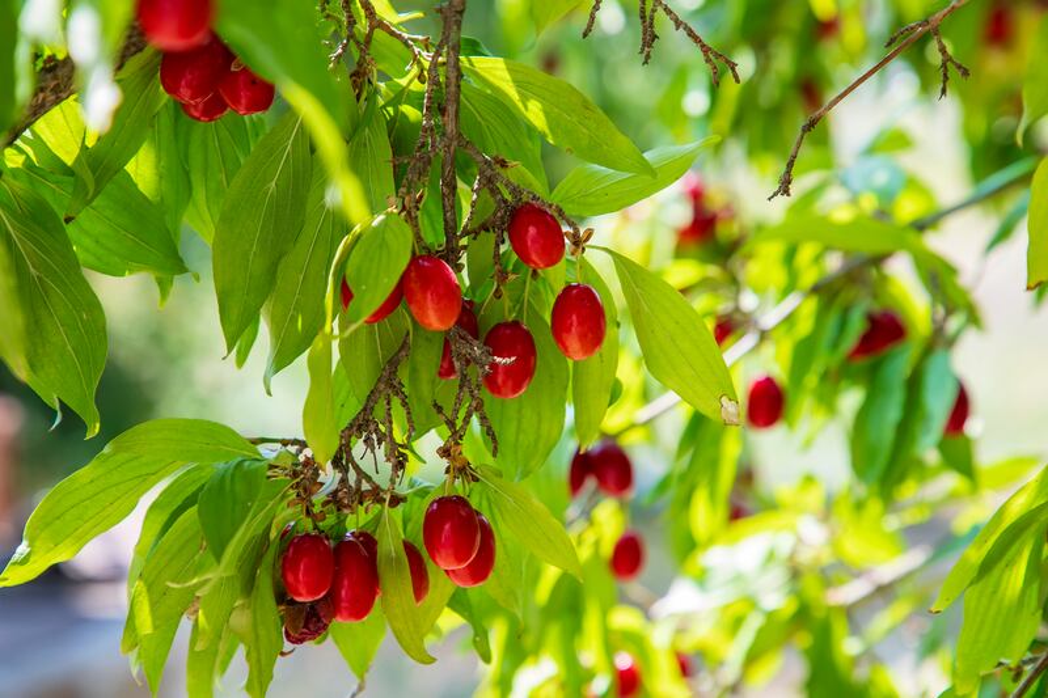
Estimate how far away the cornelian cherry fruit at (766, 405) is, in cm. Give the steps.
Endpoints: (766, 375), (766, 429)
Physical span ≈ 2.2 cm
Apparent span = 429 - 375 = 54 px
Focal length ≈ 3400 px
Depth = focal length · physical span / apparent span = 3400 · 2.2 / 54 = 138.5 cm
